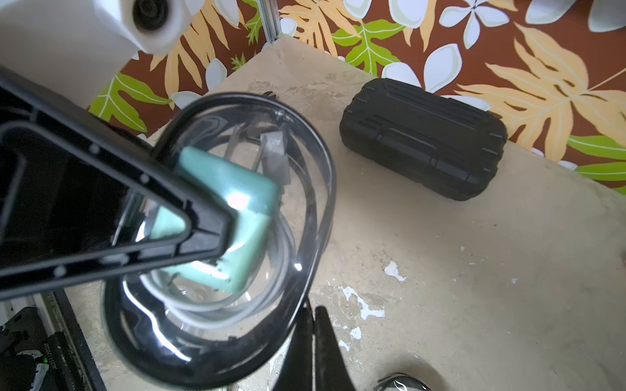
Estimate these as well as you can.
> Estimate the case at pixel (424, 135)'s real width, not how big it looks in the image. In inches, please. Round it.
6 inches
